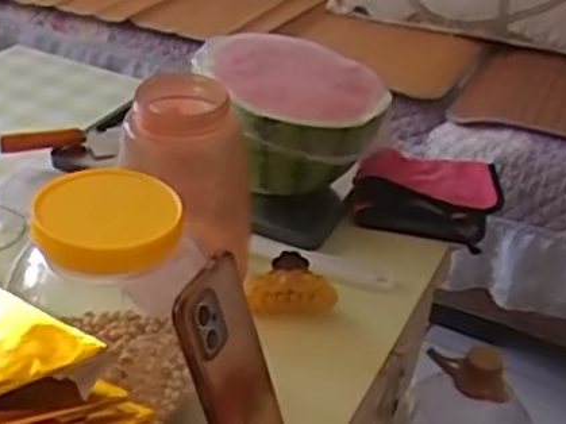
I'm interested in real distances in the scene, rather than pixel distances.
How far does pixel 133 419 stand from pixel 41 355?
0.067 meters

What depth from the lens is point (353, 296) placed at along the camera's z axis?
0.734 metres

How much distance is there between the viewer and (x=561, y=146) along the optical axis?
1186 mm

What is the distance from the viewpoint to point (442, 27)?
1543 mm

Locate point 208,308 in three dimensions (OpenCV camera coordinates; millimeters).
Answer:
(-48, 62, 491)

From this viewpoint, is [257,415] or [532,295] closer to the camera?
[257,415]

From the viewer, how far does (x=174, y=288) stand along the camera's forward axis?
1.985ft

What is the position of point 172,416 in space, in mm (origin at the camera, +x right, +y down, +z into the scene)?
(-81, 149, 553)

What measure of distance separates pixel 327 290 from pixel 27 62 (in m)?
0.686

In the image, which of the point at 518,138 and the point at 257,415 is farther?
the point at 518,138

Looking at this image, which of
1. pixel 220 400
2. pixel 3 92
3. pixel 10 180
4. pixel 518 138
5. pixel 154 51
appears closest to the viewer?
pixel 220 400

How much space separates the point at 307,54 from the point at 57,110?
1.117ft

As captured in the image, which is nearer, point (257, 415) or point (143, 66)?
point (257, 415)

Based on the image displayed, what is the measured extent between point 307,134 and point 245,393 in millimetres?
292

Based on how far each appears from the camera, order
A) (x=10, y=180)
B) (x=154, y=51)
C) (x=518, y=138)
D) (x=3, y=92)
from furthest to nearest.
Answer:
(x=154, y=51) → (x=518, y=138) → (x=3, y=92) → (x=10, y=180)

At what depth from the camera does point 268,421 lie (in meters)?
0.557

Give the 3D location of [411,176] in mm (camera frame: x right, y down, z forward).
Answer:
(155, -43, 926)

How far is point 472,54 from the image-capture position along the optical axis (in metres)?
1.650

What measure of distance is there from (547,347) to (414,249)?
2.320ft

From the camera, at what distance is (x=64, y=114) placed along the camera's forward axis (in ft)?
3.203

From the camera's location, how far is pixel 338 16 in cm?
163.5

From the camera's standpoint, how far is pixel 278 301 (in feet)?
2.280

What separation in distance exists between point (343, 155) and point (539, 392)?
82.1 centimetres
